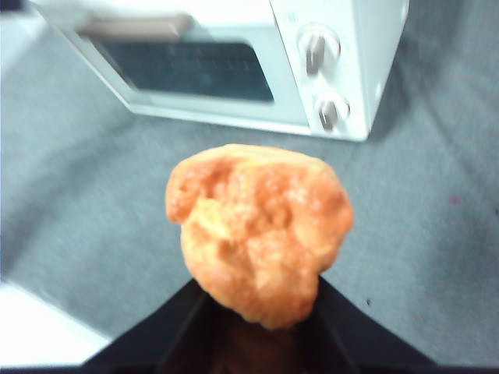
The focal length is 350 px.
[INFO] the golden-brown bread at [261, 230] span across: 4.6 centimeters
[INFO] distance camera to the oven at [234, 77]: 38.6 centimeters
[INFO] the golden-brown bread at [261, 230] to the oven at [234, 77] dist: 33.0 centimeters
[INFO] distance camera to the golden-brown bread at [261, 230]: 8.4 centimeters
